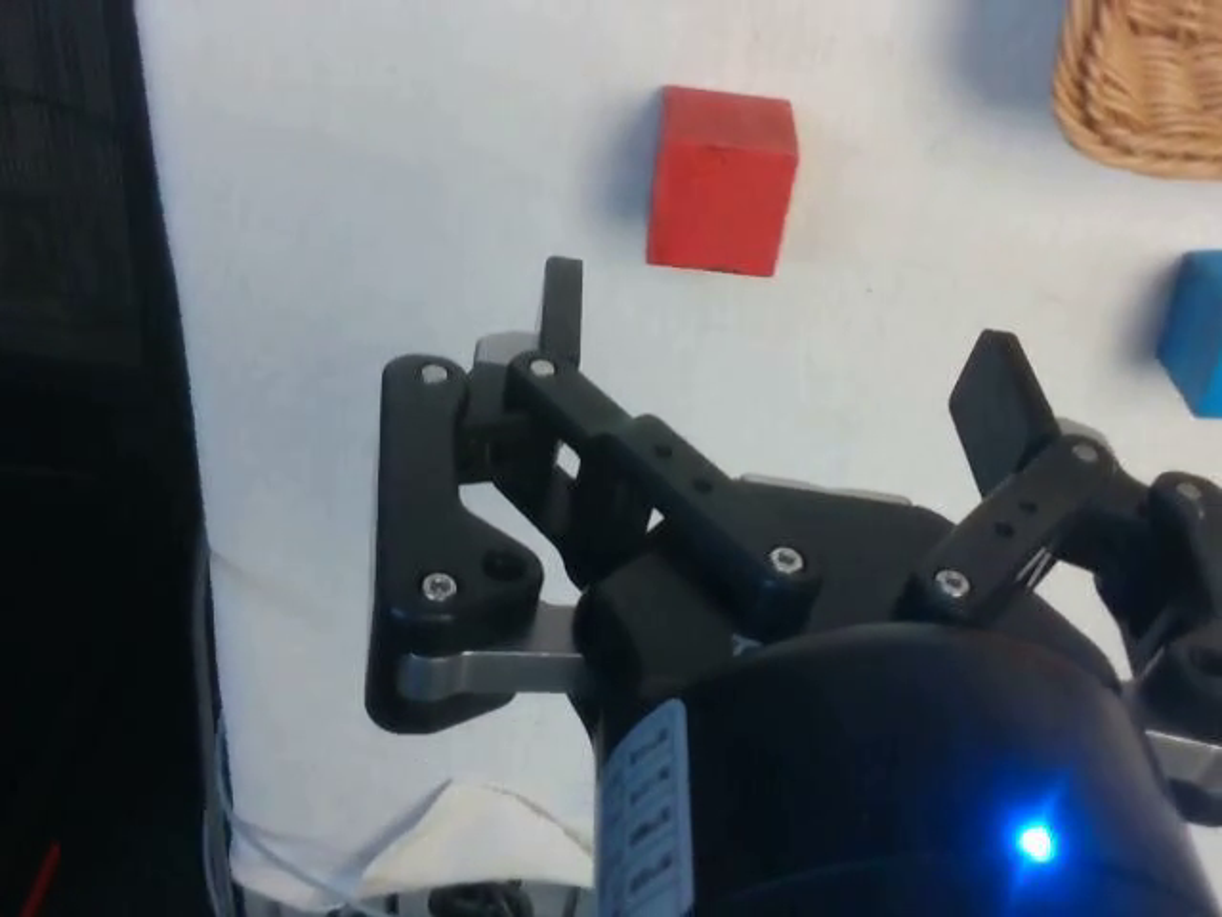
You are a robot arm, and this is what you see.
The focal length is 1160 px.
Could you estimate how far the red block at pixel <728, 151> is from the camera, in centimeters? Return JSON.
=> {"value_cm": 40.7}
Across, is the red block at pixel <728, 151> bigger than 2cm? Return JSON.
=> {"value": true}
